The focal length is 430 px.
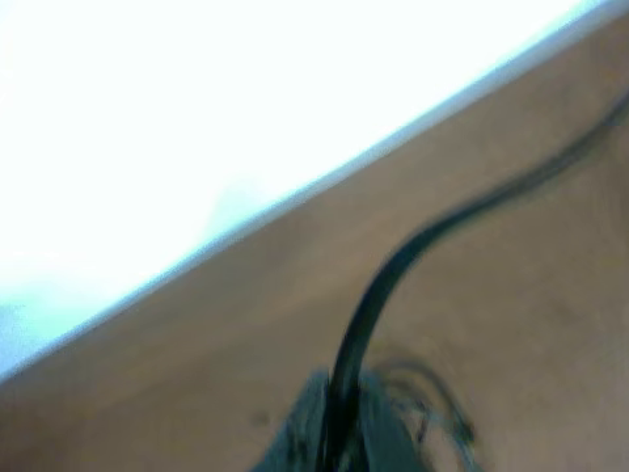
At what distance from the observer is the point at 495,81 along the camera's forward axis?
1.456 feet

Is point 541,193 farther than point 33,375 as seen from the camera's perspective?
No

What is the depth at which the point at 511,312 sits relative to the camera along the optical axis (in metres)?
0.373

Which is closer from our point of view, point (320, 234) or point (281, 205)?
point (320, 234)

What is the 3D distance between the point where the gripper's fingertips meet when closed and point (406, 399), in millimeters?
344

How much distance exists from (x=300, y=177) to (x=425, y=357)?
26.8cm

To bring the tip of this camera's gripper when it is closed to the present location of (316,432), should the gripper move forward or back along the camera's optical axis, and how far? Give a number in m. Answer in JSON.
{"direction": "back", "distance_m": 0.029}

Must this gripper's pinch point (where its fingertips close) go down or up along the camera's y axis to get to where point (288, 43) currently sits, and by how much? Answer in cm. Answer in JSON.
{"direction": "up", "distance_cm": 20.2}

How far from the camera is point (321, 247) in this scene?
511mm

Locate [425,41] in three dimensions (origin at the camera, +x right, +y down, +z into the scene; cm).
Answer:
(10.8, -18.9, 40.5)

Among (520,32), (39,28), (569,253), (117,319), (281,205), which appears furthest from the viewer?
(117,319)

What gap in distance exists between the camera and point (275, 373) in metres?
0.497

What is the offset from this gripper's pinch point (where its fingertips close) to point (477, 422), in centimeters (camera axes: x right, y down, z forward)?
(13.8, 13.0, 27.0)

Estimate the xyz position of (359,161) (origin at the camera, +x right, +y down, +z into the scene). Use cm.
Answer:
(5.6, -9.0, 51.5)

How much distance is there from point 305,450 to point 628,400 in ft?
1.184

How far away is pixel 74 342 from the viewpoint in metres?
0.737

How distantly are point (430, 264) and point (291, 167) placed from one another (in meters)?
0.207

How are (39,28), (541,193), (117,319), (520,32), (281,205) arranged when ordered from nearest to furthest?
1. (39,28)
2. (541,193)
3. (520,32)
4. (281,205)
5. (117,319)

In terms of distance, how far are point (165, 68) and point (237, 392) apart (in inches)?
14.38

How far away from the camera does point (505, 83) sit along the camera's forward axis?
437mm

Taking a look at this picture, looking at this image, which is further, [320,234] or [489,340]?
[320,234]

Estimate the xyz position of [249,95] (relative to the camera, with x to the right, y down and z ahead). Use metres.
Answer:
(-0.061, -0.134, 0.410)

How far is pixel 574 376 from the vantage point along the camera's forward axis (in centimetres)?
33.3

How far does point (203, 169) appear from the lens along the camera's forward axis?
19.12 inches

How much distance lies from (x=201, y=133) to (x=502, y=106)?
12.31 inches

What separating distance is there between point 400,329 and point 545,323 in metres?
0.136

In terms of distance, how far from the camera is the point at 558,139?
0.391m
